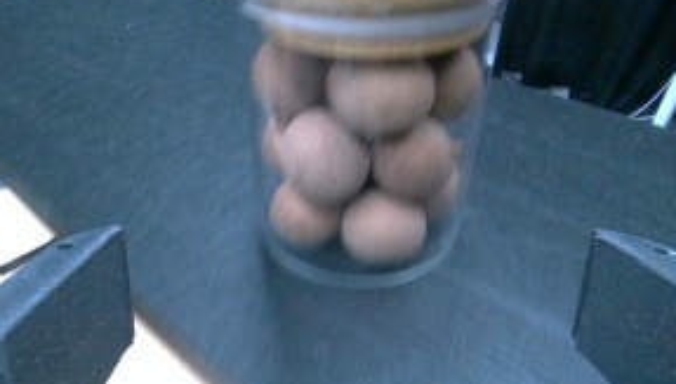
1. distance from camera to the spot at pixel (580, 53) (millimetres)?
2258 mm.
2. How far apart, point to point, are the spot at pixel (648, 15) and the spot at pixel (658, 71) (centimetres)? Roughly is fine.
24 cm.
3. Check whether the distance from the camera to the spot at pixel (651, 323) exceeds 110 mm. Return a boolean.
False
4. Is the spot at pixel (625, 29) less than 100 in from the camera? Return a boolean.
True
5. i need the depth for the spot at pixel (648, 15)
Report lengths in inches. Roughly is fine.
82 in.
